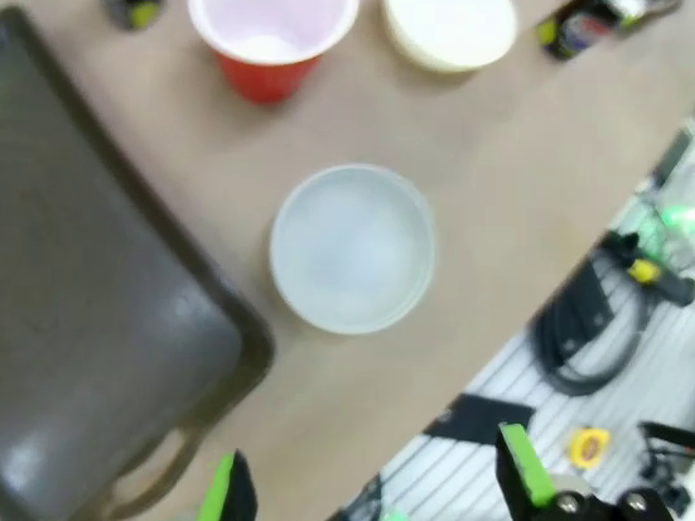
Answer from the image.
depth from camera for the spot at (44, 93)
0.293 m
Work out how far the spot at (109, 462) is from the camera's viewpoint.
0.293 m
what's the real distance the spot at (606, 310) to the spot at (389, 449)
0.399 m
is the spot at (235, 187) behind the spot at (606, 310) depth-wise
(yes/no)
no
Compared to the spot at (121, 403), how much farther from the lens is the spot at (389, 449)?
0.049 m
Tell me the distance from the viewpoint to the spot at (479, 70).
0.382 m
